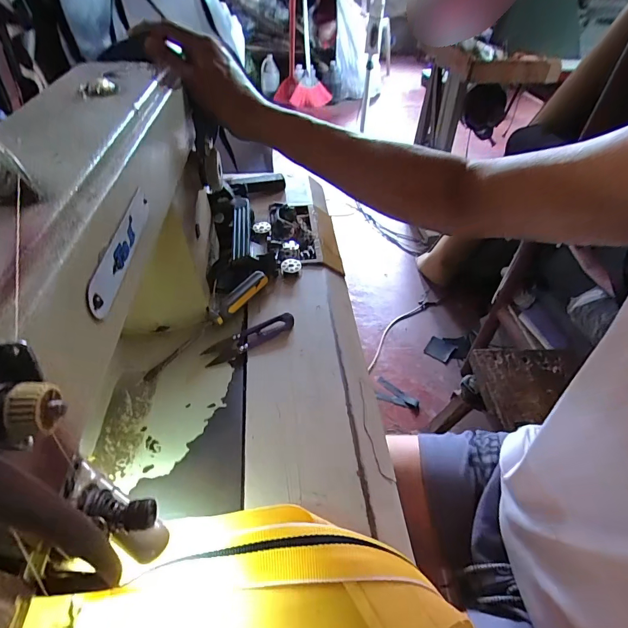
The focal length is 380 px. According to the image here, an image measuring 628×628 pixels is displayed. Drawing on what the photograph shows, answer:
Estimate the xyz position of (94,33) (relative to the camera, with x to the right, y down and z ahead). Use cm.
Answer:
(-44.2, -56.6, 76.6)

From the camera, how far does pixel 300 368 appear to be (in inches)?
14.82

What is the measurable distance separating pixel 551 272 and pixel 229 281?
0.83m

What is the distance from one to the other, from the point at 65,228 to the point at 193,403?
0.703ft

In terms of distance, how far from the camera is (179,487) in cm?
29.2

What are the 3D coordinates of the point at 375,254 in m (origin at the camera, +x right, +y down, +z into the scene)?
(0.272, -0.264, 1.676)

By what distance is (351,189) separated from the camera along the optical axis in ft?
1.40

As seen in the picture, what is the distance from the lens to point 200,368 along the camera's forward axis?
37.5 cm

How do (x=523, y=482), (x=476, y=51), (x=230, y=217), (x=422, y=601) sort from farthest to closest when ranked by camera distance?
1. (x=476, y=51)
2. (x=230, y=217)
3. (x=523, y=482)
4. (x=422, y=601)

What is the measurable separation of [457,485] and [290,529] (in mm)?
334

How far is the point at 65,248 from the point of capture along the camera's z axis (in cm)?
16.2

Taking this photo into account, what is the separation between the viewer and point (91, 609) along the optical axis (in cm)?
23.3

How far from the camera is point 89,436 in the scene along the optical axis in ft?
1.12

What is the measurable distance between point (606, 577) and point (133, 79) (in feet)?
1.67

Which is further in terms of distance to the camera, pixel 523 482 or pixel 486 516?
pixel 486 516

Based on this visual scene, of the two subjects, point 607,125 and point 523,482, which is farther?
point 607,125

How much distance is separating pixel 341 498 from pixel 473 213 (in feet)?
0.96

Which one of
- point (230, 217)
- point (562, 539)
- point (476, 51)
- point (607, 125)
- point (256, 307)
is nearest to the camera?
point (562, 539)

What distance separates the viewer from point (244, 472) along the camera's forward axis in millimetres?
302

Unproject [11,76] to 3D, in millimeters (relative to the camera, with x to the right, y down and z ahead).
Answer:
(-525, -413, 660)

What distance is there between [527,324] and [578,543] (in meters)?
0.82

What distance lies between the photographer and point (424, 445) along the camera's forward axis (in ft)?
1.71

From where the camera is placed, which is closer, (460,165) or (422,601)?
(422,601)
